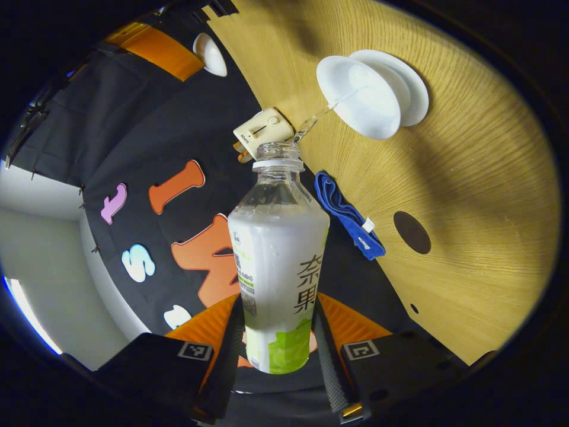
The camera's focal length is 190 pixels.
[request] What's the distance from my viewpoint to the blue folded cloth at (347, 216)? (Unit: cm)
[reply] 54.0cm
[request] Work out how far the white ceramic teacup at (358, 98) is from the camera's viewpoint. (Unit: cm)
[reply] 13.1cm
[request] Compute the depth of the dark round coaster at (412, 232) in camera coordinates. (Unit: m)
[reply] 0.289m
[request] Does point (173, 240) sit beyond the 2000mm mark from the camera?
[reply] no
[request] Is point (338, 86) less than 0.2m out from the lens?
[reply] yes
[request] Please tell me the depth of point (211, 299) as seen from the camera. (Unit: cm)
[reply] 65.0cm
